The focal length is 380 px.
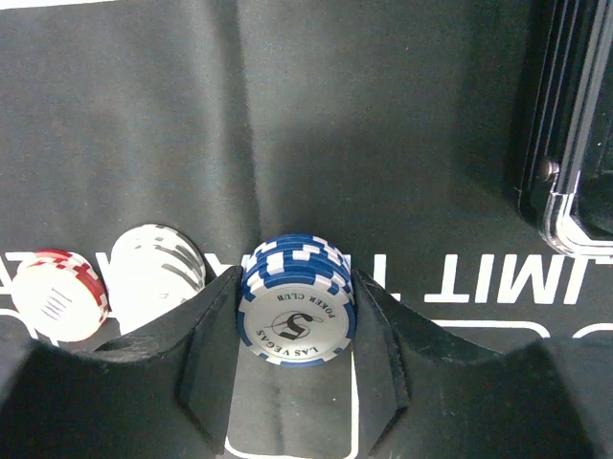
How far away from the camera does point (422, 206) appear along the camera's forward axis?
13.6cm

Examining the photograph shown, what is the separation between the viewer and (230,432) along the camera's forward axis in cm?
19.7

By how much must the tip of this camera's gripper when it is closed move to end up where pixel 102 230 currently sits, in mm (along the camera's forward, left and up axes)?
(6, 81, 18)

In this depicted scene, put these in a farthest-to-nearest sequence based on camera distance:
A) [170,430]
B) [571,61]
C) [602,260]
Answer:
[602,260]
[571,61]
[170,430]

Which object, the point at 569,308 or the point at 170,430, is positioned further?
the point at 569,308

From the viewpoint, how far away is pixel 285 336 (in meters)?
0.126

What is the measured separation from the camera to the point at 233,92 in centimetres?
12.7

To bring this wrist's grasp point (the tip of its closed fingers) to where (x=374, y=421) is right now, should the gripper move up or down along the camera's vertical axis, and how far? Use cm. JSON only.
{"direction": "down", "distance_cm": 3.1}

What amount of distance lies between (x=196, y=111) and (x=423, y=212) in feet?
0.290

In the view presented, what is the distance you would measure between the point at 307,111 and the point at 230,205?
0.046 metres

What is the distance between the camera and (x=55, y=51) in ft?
0.418

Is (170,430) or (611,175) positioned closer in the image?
(170,430)

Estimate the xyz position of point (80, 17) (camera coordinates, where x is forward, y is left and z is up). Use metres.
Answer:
(0.122, 0.073, 0.069)

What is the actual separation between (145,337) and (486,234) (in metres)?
0.119

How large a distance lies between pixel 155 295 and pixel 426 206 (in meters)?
0.108

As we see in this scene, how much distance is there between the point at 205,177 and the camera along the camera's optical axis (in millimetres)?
141

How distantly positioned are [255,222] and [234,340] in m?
0.046

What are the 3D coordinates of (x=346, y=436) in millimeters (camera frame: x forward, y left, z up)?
(189, -21, -106)

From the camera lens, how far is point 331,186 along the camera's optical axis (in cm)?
13.7

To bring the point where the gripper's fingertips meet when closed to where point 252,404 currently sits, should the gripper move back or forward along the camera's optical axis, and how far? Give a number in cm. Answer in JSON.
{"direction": "forward", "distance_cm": 3.8}

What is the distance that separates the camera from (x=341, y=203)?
139 mm

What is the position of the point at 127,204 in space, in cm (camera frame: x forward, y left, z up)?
(14.9, 7.0, 1.0)

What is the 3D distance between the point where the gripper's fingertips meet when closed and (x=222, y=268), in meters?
0.032

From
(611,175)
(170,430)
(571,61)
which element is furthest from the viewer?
(611,175)

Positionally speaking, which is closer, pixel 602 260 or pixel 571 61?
pixel 571 61

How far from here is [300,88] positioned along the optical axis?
12.4 centimetres

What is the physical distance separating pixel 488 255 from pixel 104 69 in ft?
0.502
